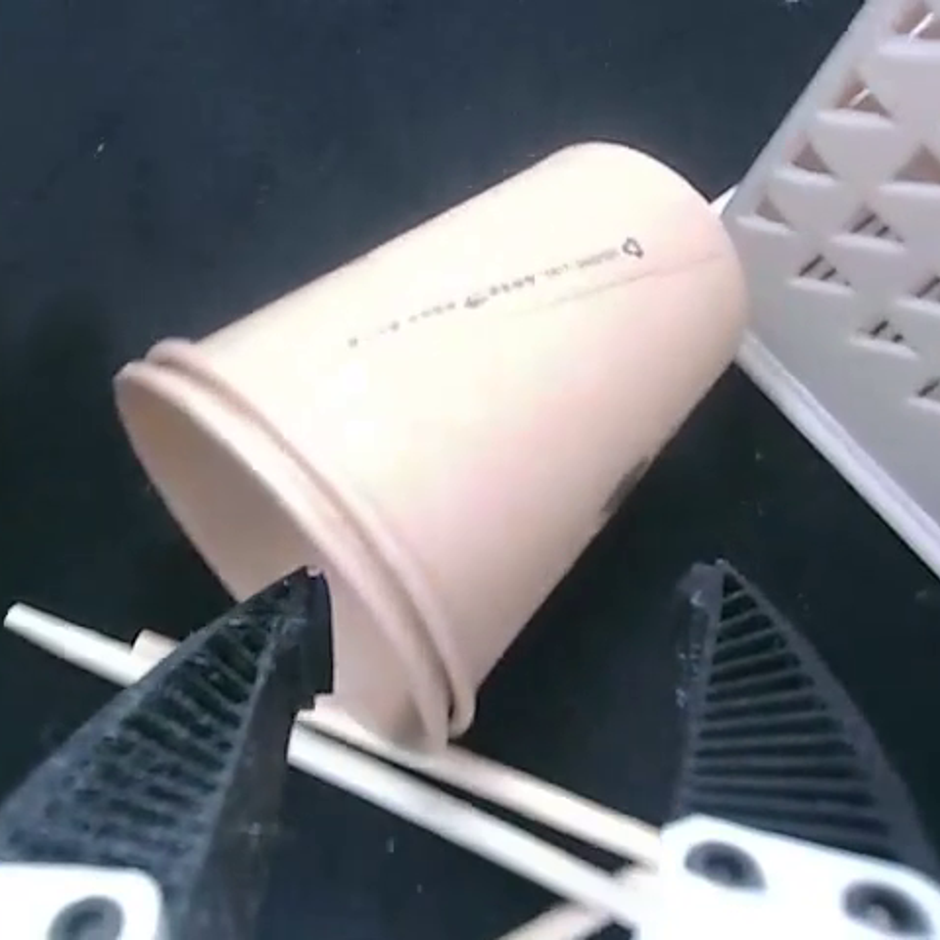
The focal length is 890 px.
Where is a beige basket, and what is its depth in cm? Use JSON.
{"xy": [899, 255], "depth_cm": 15.5}
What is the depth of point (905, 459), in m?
0.179
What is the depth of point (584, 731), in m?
0.166
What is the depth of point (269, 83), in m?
0.198
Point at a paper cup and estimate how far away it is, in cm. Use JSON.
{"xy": [449, 412], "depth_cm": 12.2}
